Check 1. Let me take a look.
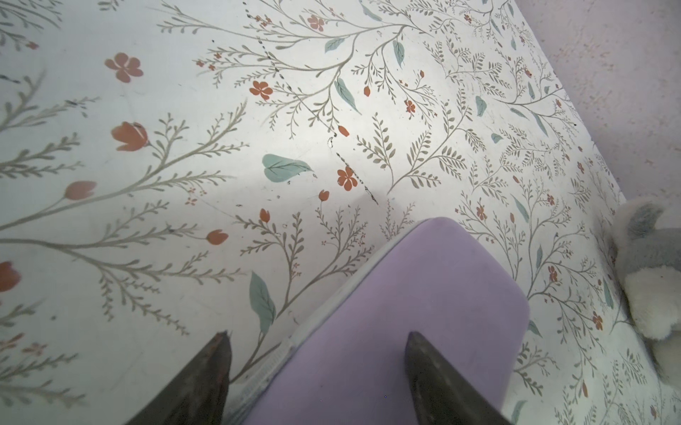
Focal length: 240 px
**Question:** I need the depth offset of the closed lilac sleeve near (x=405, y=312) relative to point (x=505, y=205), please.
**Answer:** -137 millimetres

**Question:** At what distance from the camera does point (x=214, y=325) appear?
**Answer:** 115 millimetres

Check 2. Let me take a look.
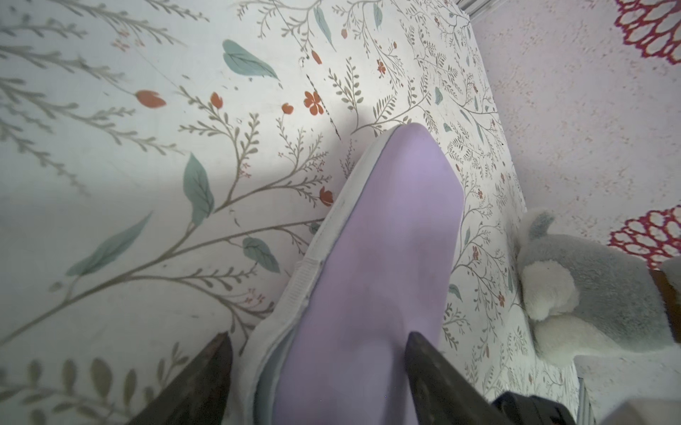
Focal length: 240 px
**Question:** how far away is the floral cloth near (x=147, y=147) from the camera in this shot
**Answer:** 95 millimetres

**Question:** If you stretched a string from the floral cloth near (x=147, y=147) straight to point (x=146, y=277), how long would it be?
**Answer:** 48 millimetres

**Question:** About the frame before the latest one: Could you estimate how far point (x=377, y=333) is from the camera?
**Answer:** 101 millimetres

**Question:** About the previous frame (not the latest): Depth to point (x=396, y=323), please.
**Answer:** 107 millimetres

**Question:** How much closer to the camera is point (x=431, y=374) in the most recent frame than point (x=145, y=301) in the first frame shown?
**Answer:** 33 millimetres

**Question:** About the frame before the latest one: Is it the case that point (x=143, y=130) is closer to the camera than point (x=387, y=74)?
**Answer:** Yes

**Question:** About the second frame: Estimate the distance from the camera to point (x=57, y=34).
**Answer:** 85 millimetres

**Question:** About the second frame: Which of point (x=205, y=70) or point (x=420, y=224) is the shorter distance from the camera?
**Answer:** Point (x=205, y=70)

